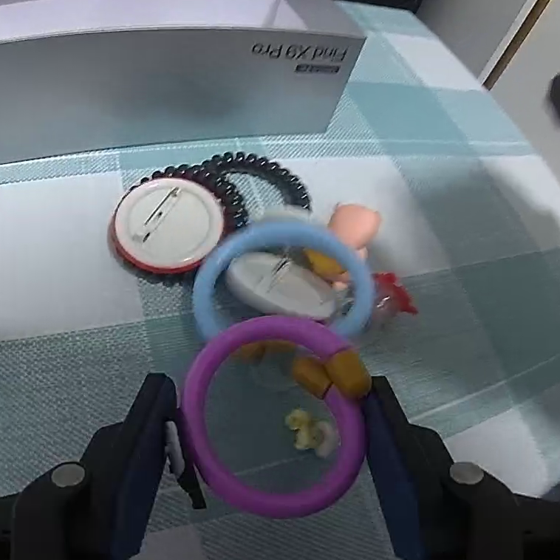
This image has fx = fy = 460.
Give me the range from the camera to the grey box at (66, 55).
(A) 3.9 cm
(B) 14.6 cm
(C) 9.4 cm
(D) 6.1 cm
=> B
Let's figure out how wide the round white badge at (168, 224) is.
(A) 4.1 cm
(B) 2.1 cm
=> A
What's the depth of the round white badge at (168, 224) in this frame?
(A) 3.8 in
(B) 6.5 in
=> B
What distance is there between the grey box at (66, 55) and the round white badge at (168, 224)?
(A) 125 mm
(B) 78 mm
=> B
